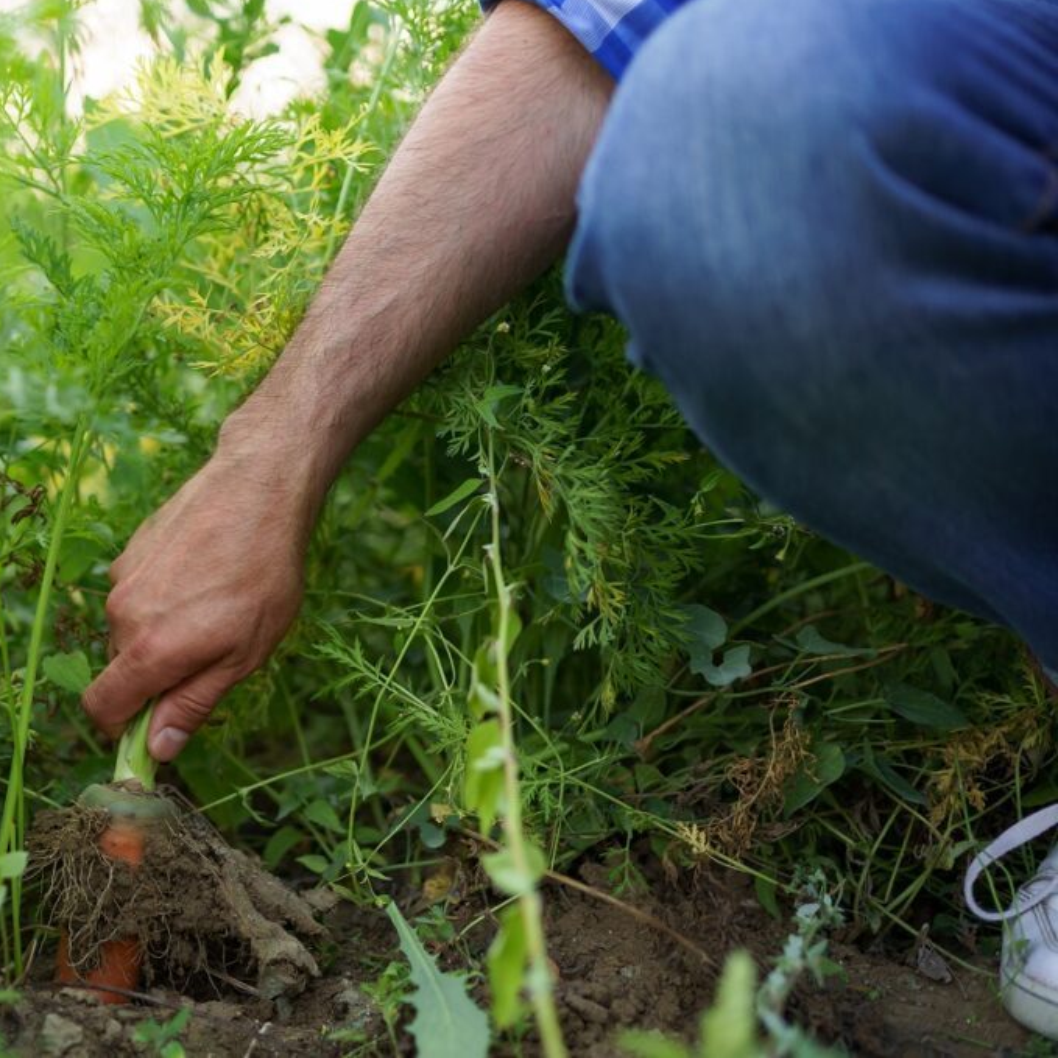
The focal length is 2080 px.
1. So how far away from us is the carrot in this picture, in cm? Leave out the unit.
106.0
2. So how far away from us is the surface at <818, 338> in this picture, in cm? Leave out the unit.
89.0
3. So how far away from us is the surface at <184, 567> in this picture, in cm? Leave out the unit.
108.3
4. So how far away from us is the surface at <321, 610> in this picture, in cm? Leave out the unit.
122.6
